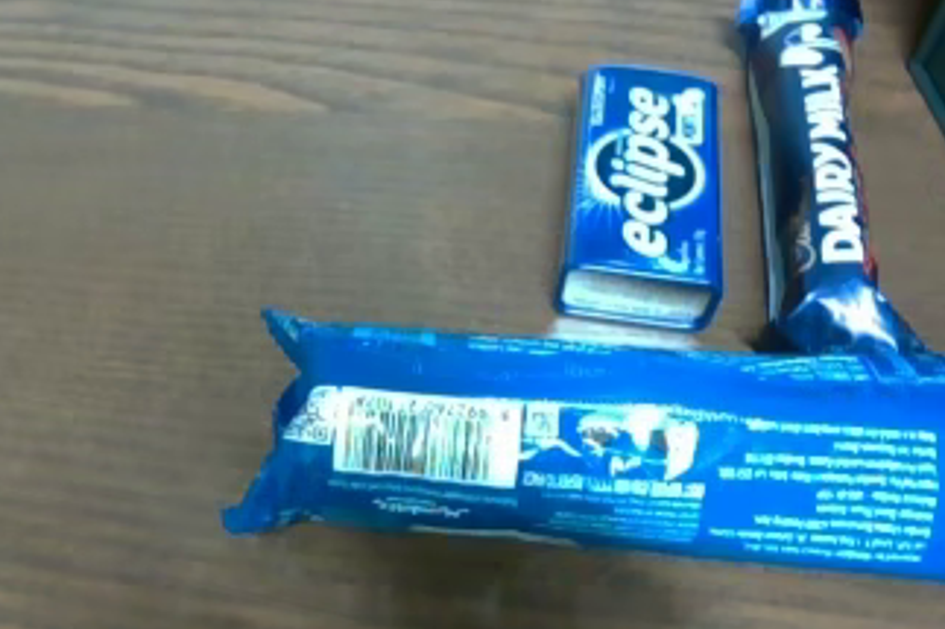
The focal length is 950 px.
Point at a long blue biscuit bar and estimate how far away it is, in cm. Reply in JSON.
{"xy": [852, 463], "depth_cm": 18.3}
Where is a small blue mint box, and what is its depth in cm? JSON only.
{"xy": [642, 250], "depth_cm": 23.5}
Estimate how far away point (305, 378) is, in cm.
19.6
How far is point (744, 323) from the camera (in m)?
0.249
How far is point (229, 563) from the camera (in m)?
0.215
